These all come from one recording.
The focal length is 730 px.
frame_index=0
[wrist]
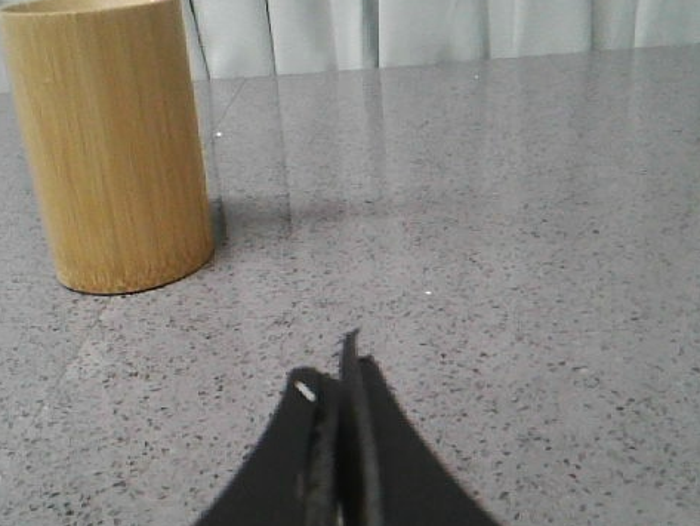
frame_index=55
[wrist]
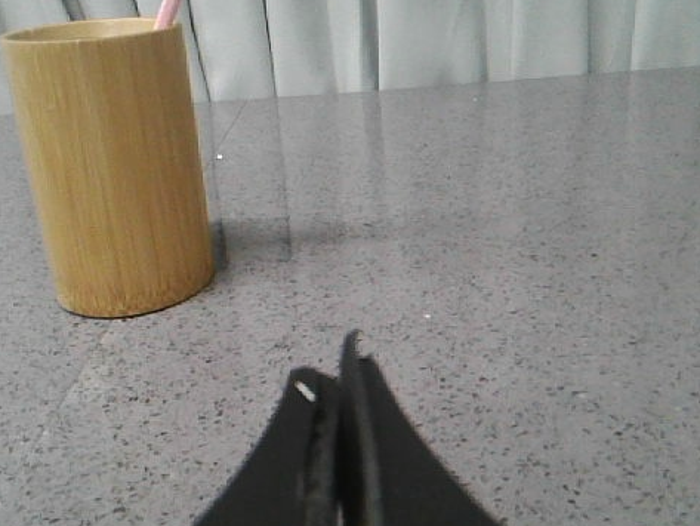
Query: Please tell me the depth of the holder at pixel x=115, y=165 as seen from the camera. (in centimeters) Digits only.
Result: 31.7
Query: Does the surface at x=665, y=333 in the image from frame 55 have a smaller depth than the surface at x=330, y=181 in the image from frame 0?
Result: yes
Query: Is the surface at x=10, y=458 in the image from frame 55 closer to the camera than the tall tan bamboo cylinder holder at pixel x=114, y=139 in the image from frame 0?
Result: yes
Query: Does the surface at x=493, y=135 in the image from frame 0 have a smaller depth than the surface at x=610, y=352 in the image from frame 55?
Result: no
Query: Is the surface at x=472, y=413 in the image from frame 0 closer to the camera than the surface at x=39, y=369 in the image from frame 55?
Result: yes
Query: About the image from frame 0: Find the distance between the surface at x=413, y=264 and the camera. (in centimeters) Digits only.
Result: 35.4
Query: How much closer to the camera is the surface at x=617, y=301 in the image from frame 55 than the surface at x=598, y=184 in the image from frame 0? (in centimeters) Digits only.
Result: 9.5
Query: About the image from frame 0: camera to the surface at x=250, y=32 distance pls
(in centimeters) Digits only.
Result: 73.1
